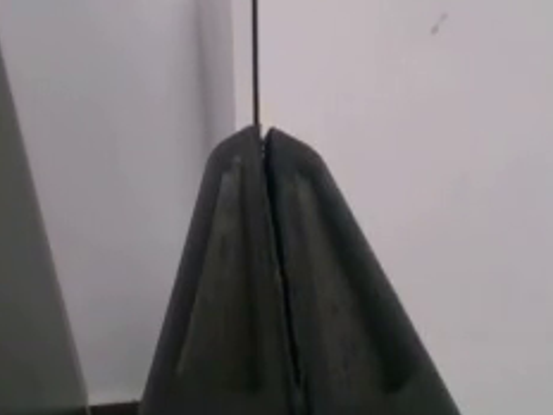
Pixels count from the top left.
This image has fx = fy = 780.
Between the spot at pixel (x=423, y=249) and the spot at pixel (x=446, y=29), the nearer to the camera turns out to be the spot at pixel (x=446, y=29).
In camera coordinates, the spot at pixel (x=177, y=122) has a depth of 69 cm.
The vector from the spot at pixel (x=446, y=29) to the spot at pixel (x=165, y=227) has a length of 47 cm.
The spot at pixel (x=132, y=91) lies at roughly 66 cm from the camera.
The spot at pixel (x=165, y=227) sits 77 cm from the camera.
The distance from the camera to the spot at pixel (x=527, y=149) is 41 cm.
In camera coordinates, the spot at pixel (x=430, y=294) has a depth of 48 cm.
